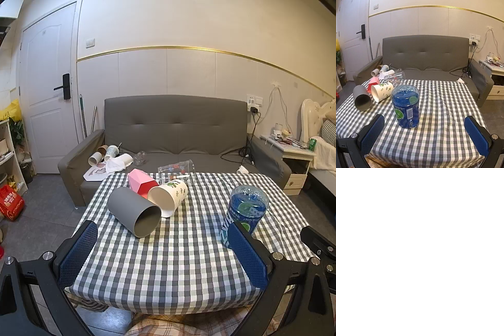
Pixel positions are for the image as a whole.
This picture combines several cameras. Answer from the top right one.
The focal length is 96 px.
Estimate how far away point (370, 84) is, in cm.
36.5
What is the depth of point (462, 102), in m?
0.354
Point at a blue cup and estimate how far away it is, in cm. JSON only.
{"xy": [405, 107], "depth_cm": 21.3}
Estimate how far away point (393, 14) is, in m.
1.007
